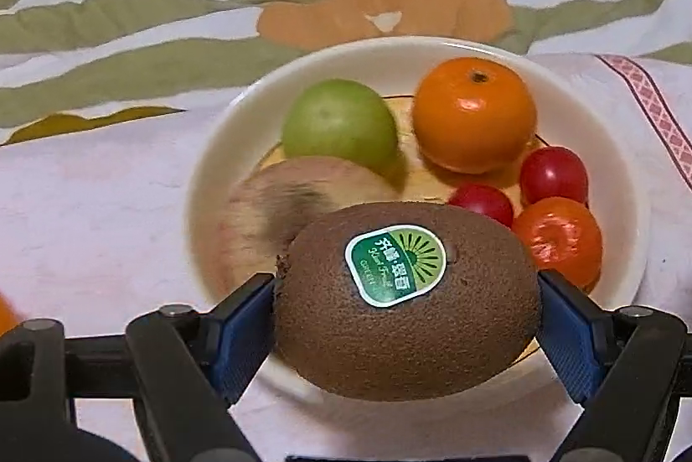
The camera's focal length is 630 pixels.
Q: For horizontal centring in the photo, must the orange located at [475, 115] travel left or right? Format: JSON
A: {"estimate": "left"}
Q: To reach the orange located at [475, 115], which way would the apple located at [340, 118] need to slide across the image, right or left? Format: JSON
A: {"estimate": "right"}
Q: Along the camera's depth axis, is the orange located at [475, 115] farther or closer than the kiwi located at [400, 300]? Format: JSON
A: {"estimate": "farther"}
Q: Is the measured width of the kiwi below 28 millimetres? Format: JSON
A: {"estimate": false}
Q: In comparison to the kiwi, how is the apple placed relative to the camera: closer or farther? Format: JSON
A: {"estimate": "farther"}
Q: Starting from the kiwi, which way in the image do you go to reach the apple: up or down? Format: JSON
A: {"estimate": "up"}
